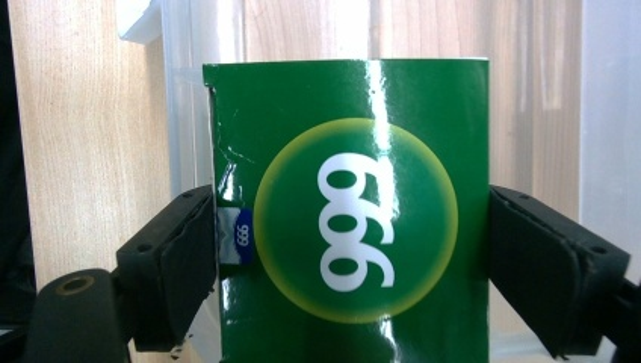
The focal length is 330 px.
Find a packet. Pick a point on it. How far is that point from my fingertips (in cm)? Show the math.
Where the fingertips would meet: at (345, 206), depth ≈ 11.2 cm
Packet: at (349, 138), depth ≈ 8.2 cm
Forward = object depth - fingertip depth = 8.2 - 11.2 = -3.0 cm
Right of the fingertips ≈ -0.1 cm
Down from the fingertips ≈ -1.9 cm
Distance = √(forward² + right² + down²) = √((-3.0)² + (-0.1)² + (-1.9)²) = 3.6 cm
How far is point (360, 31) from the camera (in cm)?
19.4
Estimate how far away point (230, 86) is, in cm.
8.1
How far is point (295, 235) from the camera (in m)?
0.084
